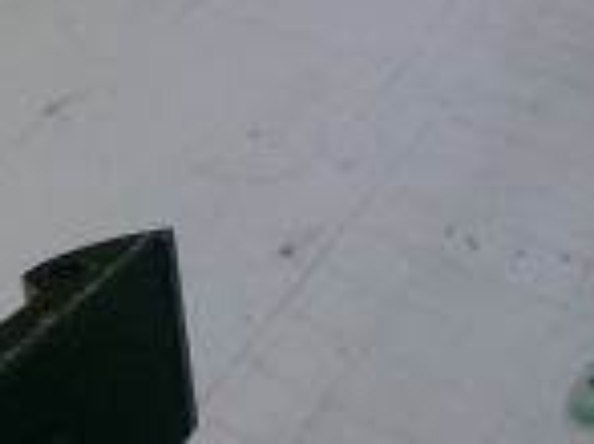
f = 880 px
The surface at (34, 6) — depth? The estimated depth of the surface at (34, 6) from the camera is 40.6 cm.
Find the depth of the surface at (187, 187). The z-distance from the camera to the surface at (187, 187) is 31.8 cm.
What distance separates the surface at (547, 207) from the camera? Looking through the camera, the surface at (547, 207) is about 28.4 cm away.
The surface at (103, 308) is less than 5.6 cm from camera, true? no
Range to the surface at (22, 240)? The estimated depth of the surface at (22, 240) from the camera is 31.4 cm.
